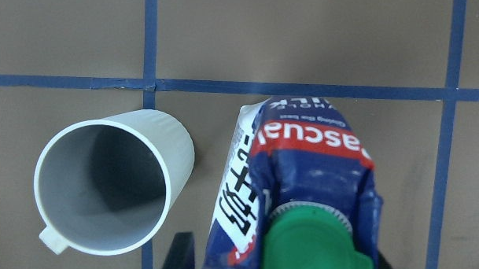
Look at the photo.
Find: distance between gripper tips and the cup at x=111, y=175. 18.3 centimeters
